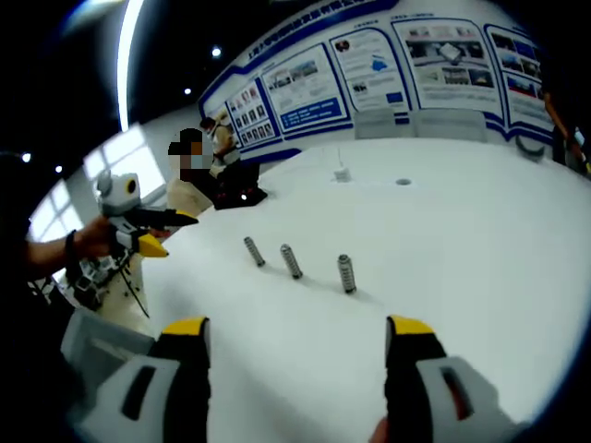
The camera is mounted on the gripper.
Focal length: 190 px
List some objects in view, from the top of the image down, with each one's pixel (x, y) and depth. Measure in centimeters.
- blue white poster board: [304, 90]; 202.9 cm
- blue white poster board: [249, 112]; 278.3 cm
- gray chair: [371, 124]; 163.9 cm
- black laptop: [238, 186]; 62.3 cm
- metal spring: [248, 242]; 30.3 cm
- metal spring: [286, 252]; 25.2 cm
- metal spring: [343, 262]; 19.9 cm

